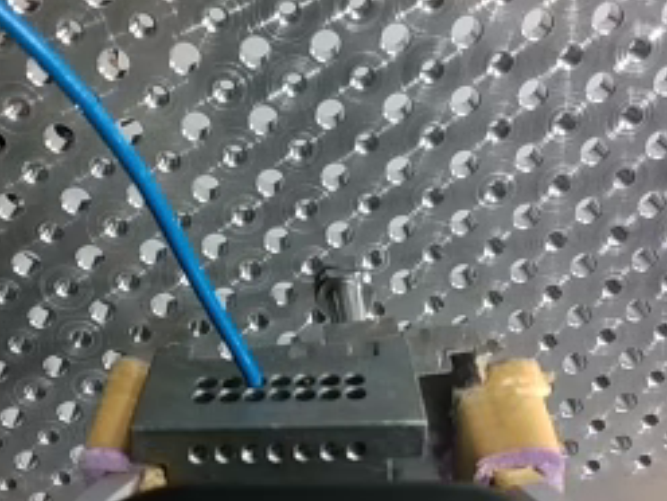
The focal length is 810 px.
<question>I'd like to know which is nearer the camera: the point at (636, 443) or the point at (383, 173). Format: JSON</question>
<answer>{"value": "point at (383, 173)"}</answer>
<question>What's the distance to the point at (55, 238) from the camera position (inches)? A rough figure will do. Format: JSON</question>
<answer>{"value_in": 10}</answer>
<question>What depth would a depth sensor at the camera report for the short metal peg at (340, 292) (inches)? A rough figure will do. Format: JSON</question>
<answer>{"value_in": 10}</answer>
